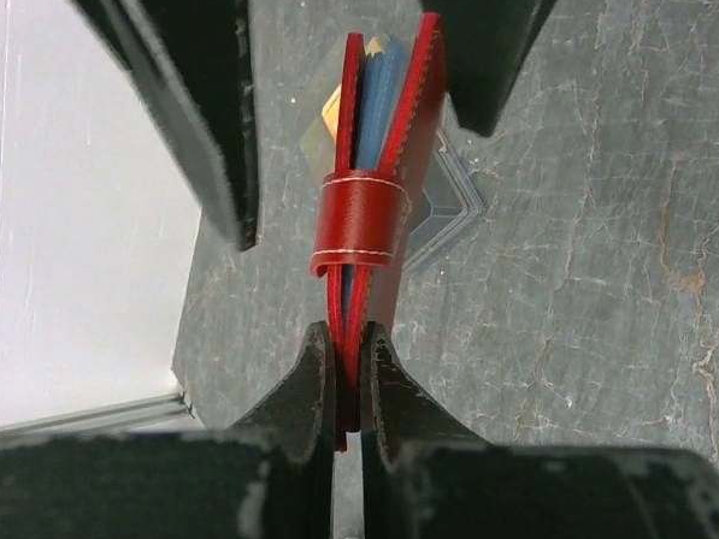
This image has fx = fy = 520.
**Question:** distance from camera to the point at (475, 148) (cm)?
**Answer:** Maybe 38.3 centimeters.

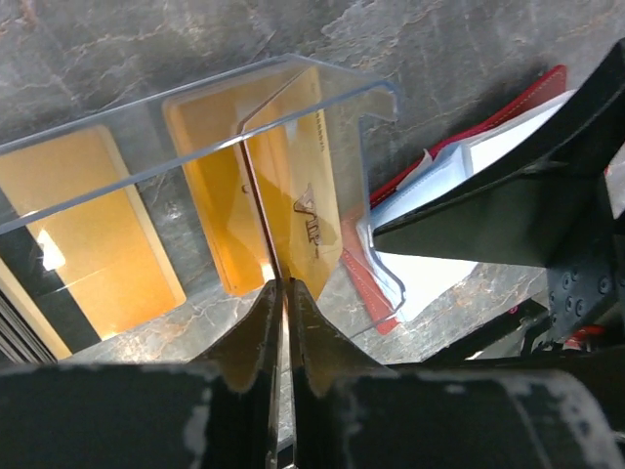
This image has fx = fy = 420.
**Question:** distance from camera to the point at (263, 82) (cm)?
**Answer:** Maybe 15.2 centimeters.

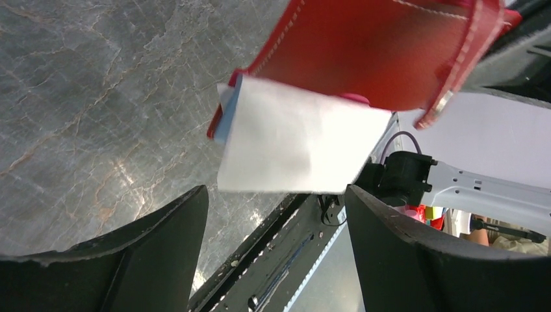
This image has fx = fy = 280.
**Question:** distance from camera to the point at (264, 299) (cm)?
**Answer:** Maybe 39.2 centimeters.

